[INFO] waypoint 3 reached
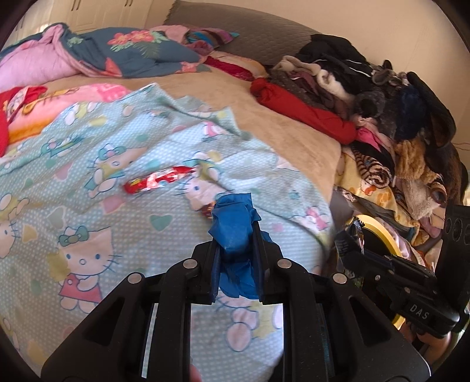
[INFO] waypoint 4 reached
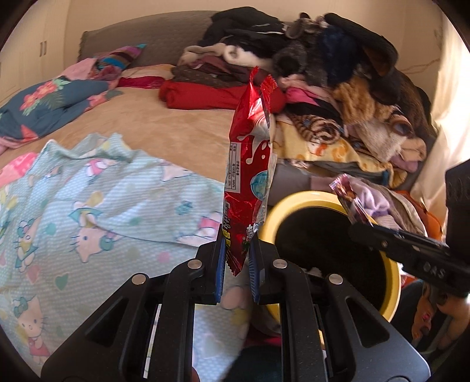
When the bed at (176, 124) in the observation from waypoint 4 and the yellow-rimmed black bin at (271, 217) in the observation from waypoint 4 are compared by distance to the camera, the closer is the yellow-rimmed black bin.
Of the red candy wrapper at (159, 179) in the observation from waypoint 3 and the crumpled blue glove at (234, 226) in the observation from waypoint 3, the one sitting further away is the red candy wrapper.
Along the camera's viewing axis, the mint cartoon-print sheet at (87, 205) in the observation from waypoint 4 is 20.9 cm out.
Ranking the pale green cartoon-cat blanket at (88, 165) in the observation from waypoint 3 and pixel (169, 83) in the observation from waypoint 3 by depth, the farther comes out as pixel (169, 83) in the observation from waypoint 3.
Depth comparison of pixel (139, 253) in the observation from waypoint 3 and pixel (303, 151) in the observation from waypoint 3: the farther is pixel (303, 151) in the observation from waypoint 3.
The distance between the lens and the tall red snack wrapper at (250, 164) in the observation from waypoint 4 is 8.5 cm.
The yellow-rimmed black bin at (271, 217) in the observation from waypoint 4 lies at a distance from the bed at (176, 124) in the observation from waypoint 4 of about 42.8 cm.
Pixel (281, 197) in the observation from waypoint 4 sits 82.7 cm from the camera.
